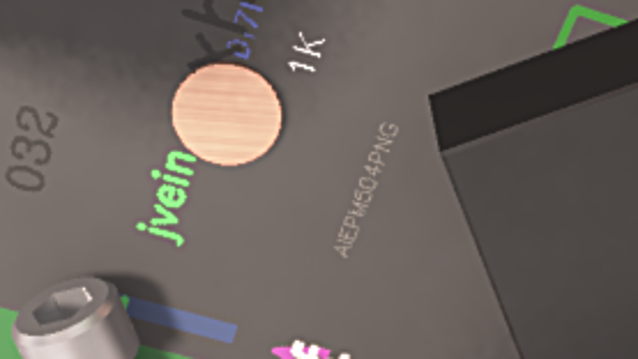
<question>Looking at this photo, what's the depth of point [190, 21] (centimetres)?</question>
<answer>21.4 centimetres</answer>
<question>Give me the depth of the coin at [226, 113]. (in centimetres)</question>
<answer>22.1 centimetres</answer>
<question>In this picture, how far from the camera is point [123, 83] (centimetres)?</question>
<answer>22.0 centimetres</answer>
